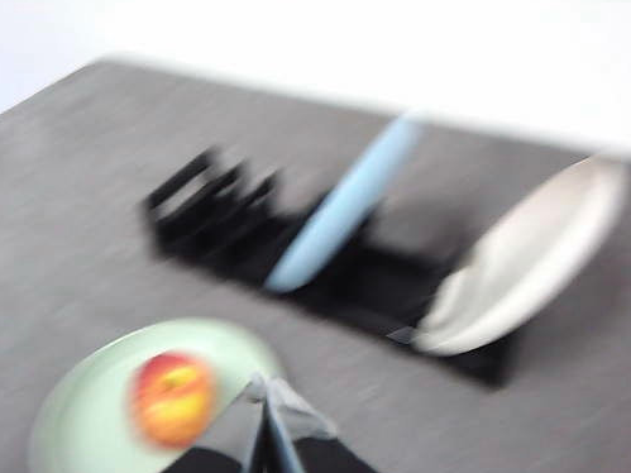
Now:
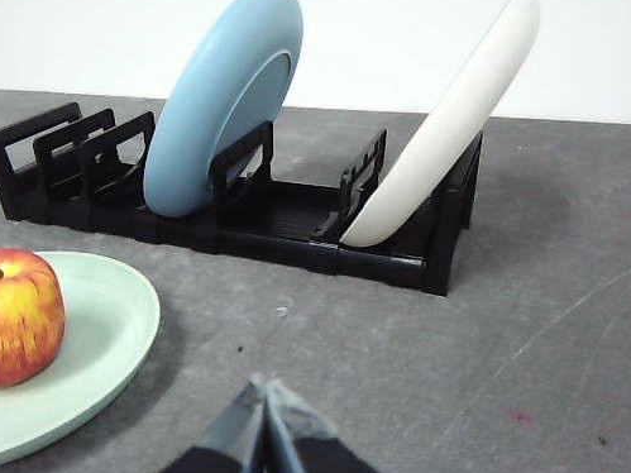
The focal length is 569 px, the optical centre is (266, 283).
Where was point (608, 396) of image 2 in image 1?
out of view
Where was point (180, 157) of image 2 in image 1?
[300, 274]
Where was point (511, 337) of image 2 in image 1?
[543, 445]
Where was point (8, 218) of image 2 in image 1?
[154, 257]
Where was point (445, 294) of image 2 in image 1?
[500, 392]
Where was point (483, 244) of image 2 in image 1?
[542, 336]
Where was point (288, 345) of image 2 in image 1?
[372, 429]
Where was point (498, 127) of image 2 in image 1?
hidden
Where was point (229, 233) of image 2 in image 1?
[331, 308]
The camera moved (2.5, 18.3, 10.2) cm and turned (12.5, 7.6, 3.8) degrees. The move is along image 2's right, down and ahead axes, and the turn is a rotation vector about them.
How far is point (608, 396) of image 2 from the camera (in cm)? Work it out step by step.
In image 1: out of view, so can't triangulate
Depth ≈ 29.8 cm
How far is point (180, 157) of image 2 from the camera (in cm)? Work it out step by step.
In image 1: (300, 274)
Lens distortion: small
Corrected for the turn = (300, 274) rotated by (-12.5, -7.6, -3.8) degrees = (228, 400)
Parallax in y = 400 - 157 = 243 px
Pixels from centre = 400 - 283 = 117 px
Depth = (focal length · move down - pixels from centre · move ahead) / parallax = (569 · 18.3 - 117 · 10.2) / 243 = (10412.7 - 1193.4) / 243 = 9219.3 / 243 = 37.9 cm
